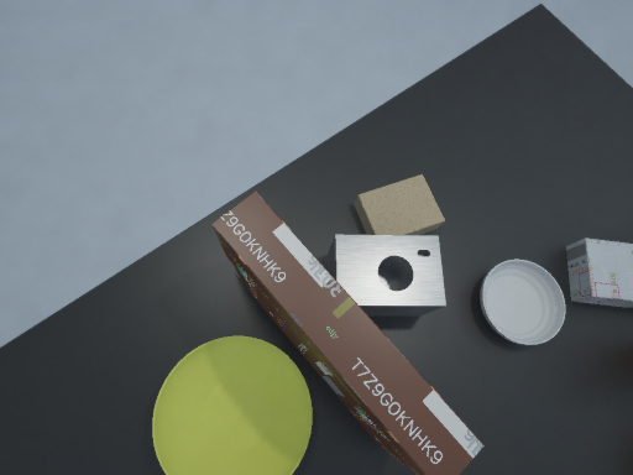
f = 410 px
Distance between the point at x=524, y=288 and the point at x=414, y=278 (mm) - 161 mm
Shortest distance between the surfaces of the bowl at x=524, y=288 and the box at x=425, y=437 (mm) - 123 mm
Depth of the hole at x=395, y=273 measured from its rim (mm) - 50 mm
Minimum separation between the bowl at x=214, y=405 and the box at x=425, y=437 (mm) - 13 mm
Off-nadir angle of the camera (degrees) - 18°
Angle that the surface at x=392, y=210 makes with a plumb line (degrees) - 90°
